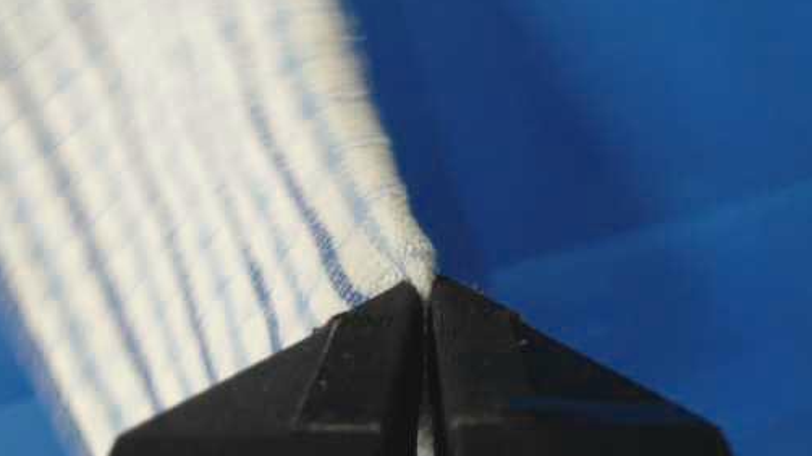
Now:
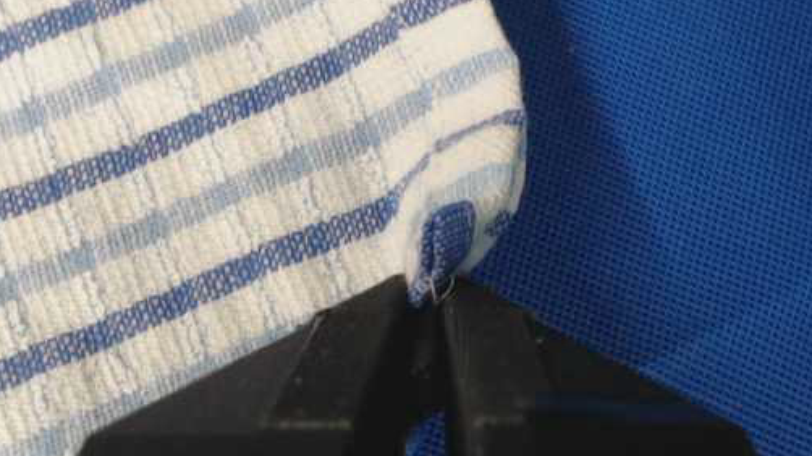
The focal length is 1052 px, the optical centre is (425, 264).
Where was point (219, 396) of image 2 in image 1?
on the gripper
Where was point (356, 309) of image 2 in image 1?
on the gripper
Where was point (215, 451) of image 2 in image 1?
on the gripper
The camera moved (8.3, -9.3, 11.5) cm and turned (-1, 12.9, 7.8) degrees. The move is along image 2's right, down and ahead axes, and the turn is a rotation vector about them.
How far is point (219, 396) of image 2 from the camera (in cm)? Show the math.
Match in image 1: it moves with the camera, so can't triangulate
Depth by eye ≈ 9.5 cm
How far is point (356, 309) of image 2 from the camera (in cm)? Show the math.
Match in image 1: it moves with the camera, so can't triangulate
Depth by eye ≈ 13.6 cm
